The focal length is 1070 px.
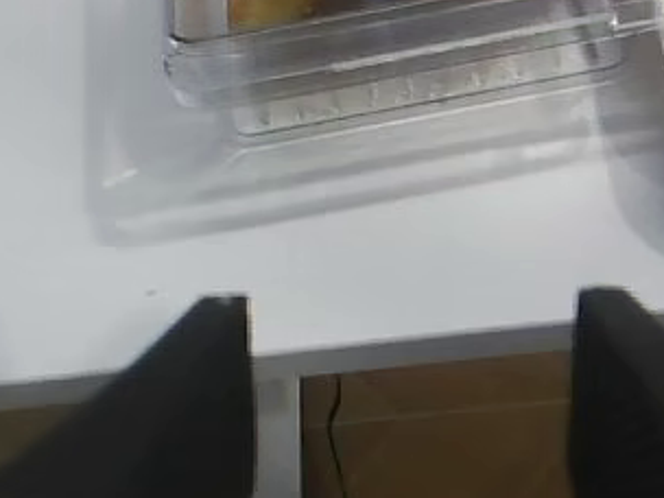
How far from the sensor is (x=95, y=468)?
8.3 cm

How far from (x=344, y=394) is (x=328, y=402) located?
0.02m

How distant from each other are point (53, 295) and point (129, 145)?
51 millimetres

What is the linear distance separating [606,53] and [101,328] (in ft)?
0.54

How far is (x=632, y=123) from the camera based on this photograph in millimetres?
305

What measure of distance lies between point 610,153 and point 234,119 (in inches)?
4.33

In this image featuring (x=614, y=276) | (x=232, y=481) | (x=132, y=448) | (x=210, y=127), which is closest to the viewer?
(x=132, y=448)

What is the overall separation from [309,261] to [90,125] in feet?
0.28

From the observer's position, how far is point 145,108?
1.084 feet

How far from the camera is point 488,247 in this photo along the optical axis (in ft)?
0.95

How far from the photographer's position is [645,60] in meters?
0.31

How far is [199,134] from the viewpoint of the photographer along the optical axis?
321 mm

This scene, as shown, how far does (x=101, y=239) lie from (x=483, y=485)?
820mm

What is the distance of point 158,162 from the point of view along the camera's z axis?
320 mm

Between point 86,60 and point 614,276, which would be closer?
point 614,276

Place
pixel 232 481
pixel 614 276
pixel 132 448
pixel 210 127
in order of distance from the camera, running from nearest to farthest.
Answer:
1. pixel 132 448
2. pixel 232 481
3. pixel 614 276
4. pixel 210 127

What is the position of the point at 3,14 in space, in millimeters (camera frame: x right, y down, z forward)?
(-108, -78, 357)

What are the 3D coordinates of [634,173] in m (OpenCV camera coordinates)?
(0.085, -0.021, 0.296)

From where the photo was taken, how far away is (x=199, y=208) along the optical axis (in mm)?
310

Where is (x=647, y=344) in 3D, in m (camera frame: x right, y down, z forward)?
(0.030, 0.009, 0.102)

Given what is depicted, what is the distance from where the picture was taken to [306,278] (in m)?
0.29

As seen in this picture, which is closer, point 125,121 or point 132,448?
point 132,448

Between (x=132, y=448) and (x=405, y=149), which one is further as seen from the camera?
(x=405, y=149)
